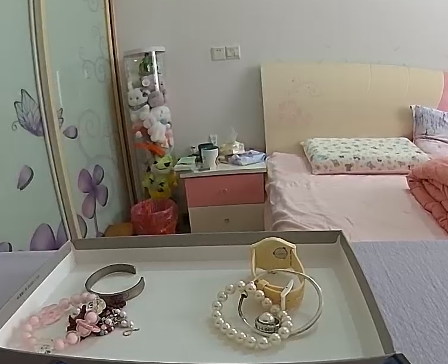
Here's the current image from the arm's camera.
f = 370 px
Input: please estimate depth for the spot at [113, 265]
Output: The z-distance from the camera to the spot at [113, 265] is 15.8 inches.
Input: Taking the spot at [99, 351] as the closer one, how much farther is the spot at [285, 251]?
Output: In this image, the spot at [285, 251] is behind the spot at [99, 351] by roughly 3.6 inches.
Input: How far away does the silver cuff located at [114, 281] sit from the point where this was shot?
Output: From the lens, the silver cuff located at [114, 281] is about 15.1 inches away.
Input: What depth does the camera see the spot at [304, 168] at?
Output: As far as I can tell, the spot at [304, 168] is 75.7 inches from the camera.
